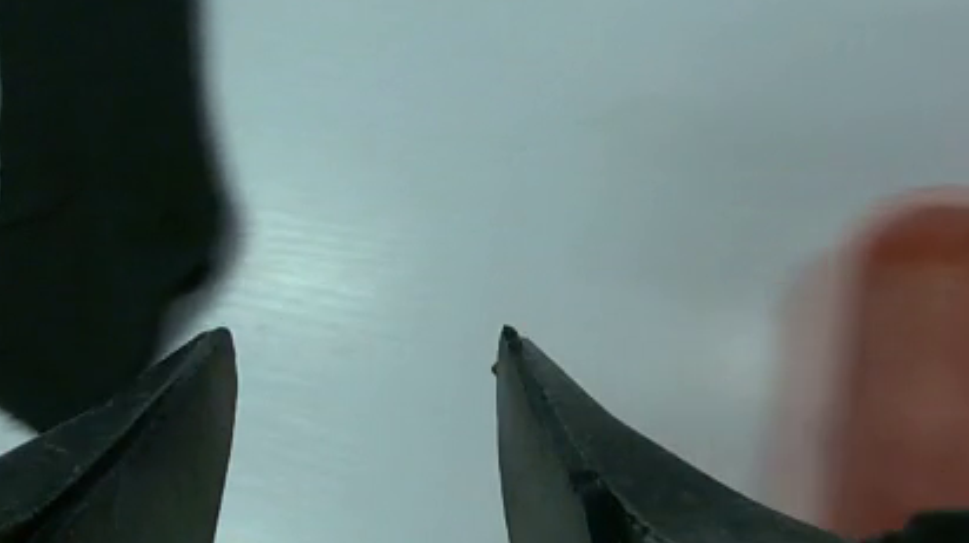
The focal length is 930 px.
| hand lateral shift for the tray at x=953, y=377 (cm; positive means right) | +19.0 |
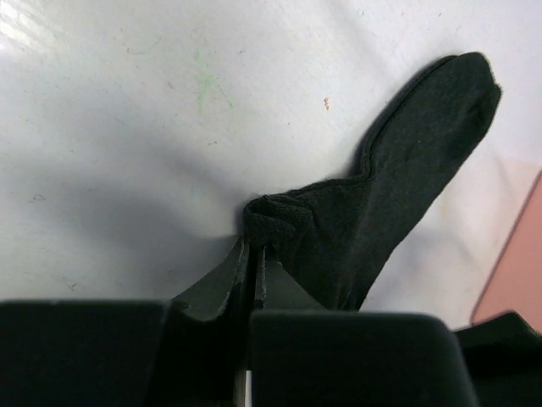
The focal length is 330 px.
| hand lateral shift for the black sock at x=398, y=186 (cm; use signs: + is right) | +8.7 |
